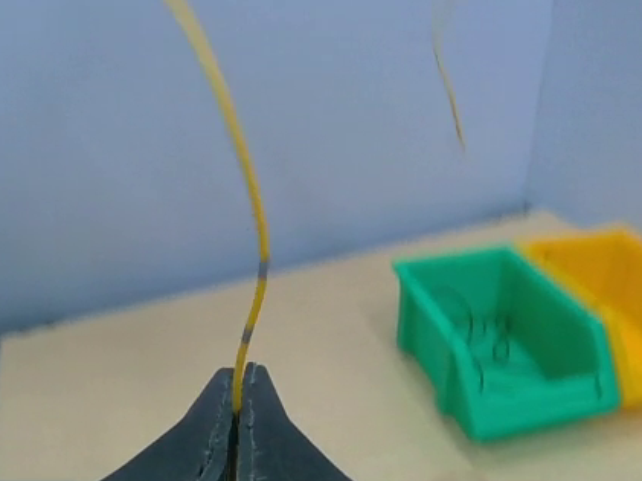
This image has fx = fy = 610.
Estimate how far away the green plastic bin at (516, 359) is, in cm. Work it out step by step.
Real span ≈ 14.5 cm
Edges: (417, 357), (594, 317)
Apparent span = √((594 − 417)² + (357 − 317)²) = 181 px
Depth = focal length × real span / apparent span = 610 × 14.5 / 181 = 48.9 cm
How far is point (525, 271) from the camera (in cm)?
53.1
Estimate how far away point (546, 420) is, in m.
0.442
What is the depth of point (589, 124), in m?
0.719
